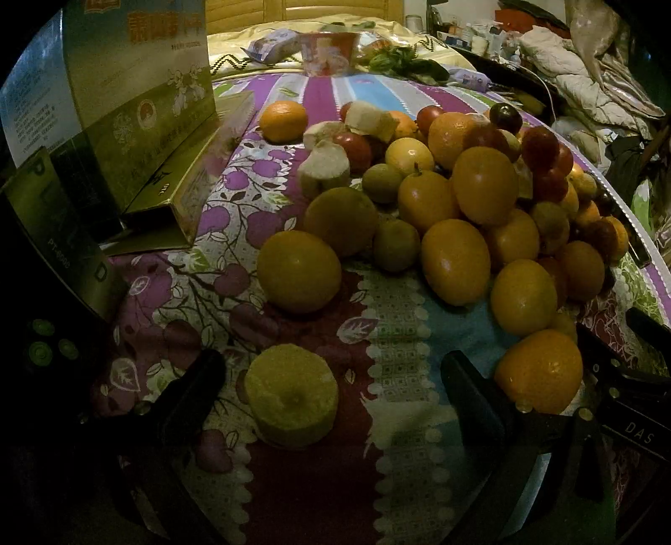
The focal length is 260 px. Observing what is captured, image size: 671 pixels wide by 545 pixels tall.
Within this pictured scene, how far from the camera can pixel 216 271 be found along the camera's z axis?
0.113 metres

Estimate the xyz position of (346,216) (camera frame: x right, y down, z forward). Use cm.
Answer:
(0.5, -2.7, 10.9)

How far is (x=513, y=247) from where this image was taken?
0.355 feet

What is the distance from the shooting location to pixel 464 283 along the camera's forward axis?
0.100 meters

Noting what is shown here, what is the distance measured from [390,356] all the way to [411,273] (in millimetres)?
44

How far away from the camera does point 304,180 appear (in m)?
0.143

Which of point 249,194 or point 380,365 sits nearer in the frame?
point 380,365

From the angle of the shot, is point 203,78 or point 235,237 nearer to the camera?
point 235,237

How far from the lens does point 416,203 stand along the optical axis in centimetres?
12.3

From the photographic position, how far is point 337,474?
71 millimetres

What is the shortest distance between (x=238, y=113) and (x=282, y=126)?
64mm

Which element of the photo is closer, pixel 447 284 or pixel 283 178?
pixel 447 284

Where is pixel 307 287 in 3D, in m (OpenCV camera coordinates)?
(-0.010, 0.003, 0.096)

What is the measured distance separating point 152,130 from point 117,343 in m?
0.123

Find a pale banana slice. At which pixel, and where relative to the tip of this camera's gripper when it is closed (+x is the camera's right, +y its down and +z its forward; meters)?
(292, 398), offset (-0.013, 0.002, -0.058)

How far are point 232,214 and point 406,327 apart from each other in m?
0.106

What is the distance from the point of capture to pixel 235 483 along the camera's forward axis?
0.065m

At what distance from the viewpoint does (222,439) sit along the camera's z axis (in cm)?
7.6
